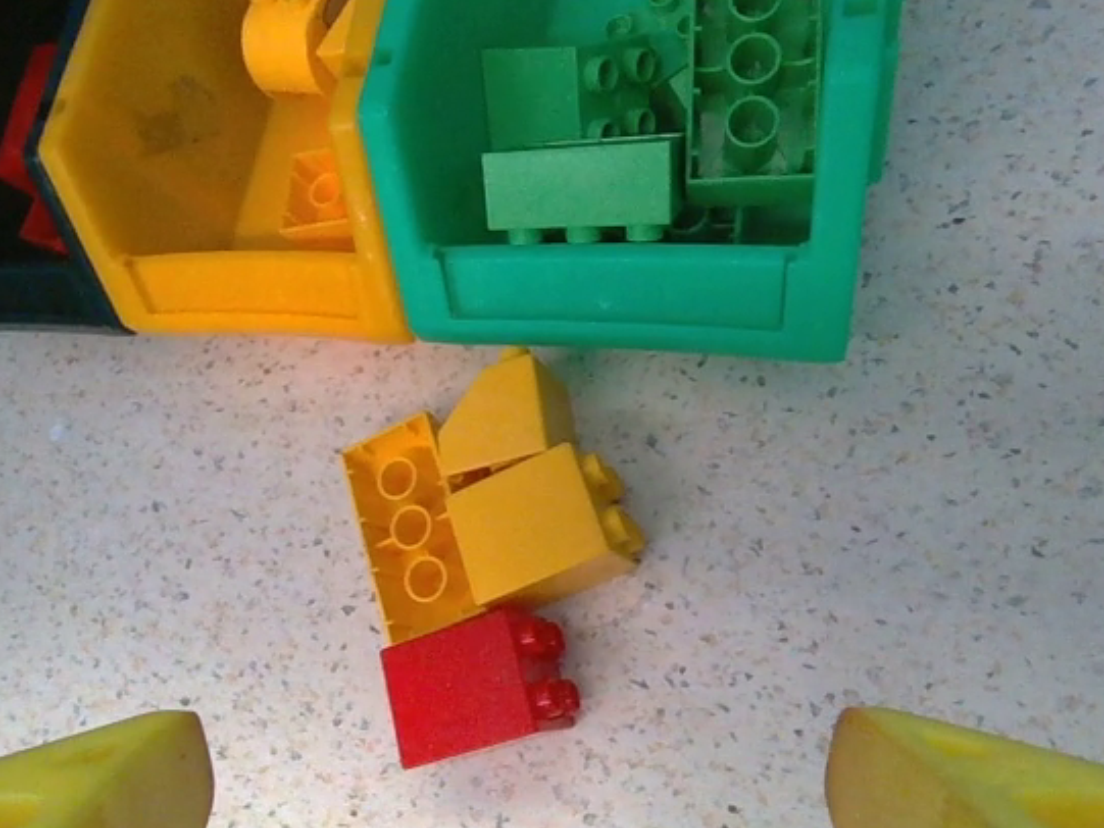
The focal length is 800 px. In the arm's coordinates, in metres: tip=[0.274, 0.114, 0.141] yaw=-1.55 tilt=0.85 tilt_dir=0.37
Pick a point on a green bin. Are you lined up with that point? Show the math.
Green bin: pixel (625, 294)
Where the gripper would land if lowered straight down: (701, 732)
Gap right in the image ≈ -0.004 m
Gap up in the image ≈ 0.107 m
Image right, in the arm's axes = (cos(yaw), sin(yaw)) = (cos(-1.55), sin(-1.55)) = (0.021, -1.000)
Image up, in the arm's axes = (-sin(yaw), cos(yaw)) = (1.000, 0.021)
Move = gap right × image right + gap up × image up = -0.004 × (0.021, -1.000) + 0.107 × (1.000, 0.021) = (0.107, 0.006) m
New position = tip + move = (0.274, 0.114) + (0.107, 0.006) = (0.381, 0.120) m
Length of the move = √(0.107² + 0.006²) = 0.107 m
Lined up (within 0.02 m)? 0.107 ≥ 0.02, so no
